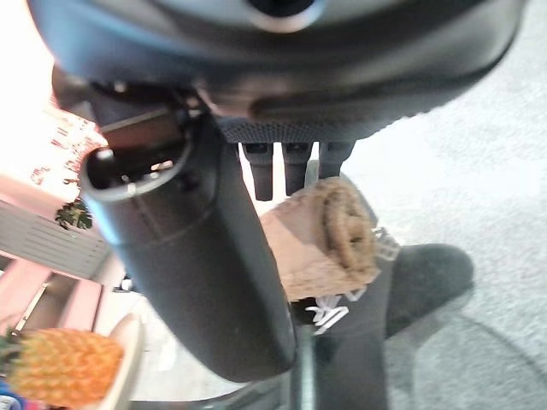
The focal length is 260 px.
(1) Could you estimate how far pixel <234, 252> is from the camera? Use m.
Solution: Around 0.065 m.
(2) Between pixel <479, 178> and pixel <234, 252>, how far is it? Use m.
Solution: About 0.581 m, straight-line.
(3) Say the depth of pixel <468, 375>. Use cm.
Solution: 35.8 cm from the camera.
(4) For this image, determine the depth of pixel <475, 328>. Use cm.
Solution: That's 37.8 cm.
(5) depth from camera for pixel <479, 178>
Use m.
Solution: 0.483 m, roughly.
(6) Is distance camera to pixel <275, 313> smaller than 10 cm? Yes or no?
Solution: yes
